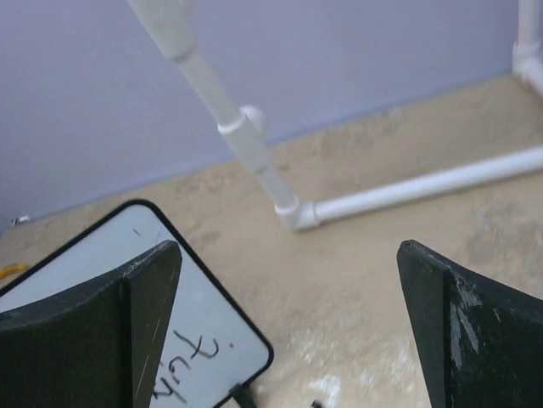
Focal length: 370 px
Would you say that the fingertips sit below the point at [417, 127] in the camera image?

yes

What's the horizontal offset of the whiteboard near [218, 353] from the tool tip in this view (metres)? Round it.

left: 0.07

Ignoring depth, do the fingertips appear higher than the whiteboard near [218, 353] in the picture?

yes

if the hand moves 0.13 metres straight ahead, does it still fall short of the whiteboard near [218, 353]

no

